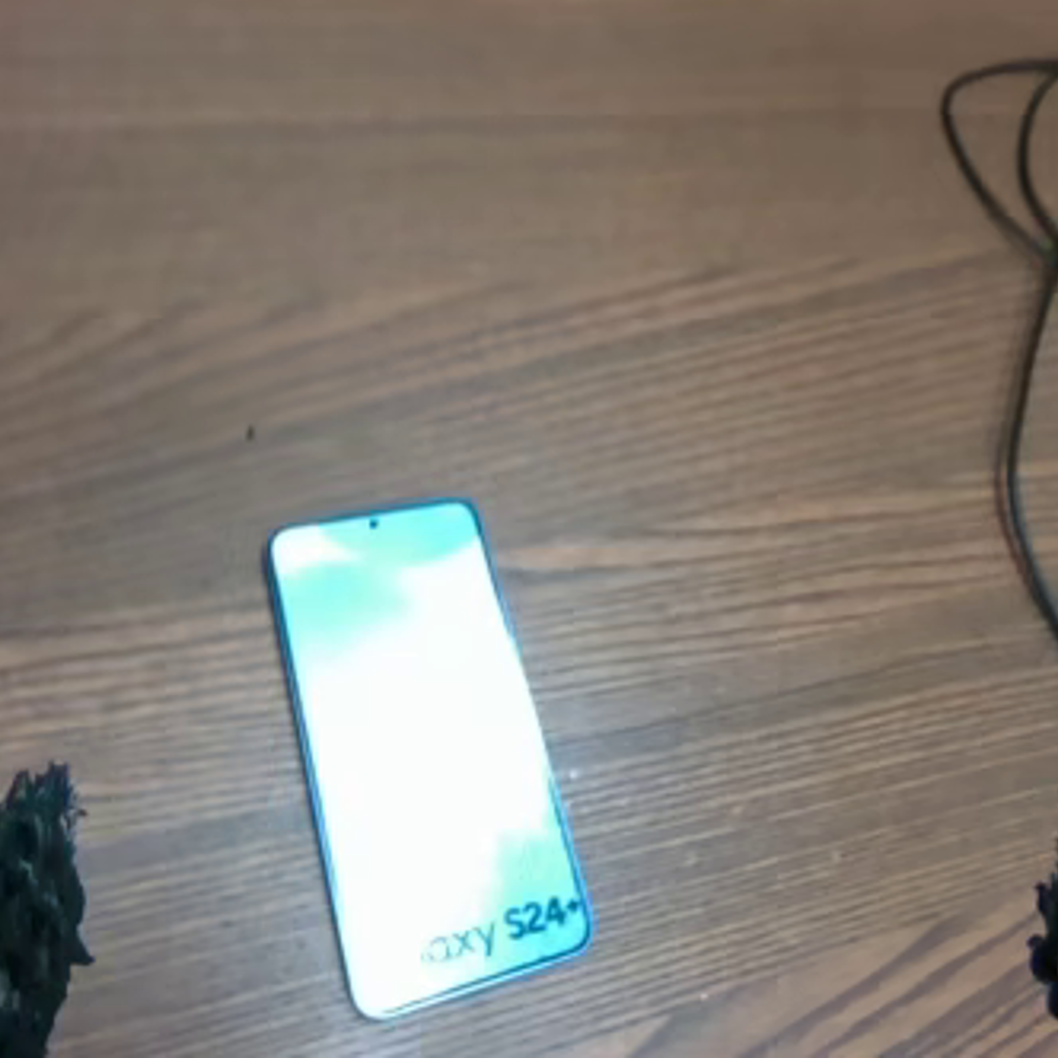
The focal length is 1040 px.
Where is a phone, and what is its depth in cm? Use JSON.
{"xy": [457, 887], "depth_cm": 32.0}
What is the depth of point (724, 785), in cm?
36.4
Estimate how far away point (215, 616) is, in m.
0.345
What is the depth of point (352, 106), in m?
0.461
